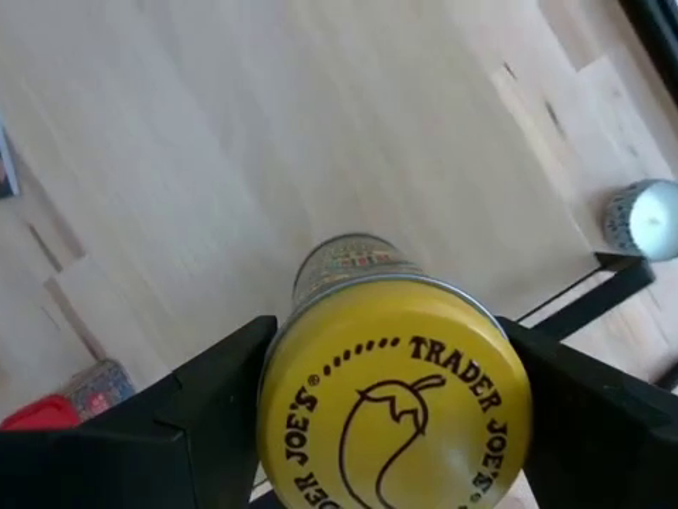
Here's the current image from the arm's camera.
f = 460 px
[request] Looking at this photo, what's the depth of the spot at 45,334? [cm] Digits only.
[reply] 35.5
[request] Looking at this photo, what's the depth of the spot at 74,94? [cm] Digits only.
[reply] 20.3
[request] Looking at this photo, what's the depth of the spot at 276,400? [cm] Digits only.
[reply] 7.5
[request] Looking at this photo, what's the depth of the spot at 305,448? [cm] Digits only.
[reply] 7.6
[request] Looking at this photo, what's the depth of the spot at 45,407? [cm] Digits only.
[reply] 27.8
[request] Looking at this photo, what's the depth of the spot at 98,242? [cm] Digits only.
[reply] 20.8
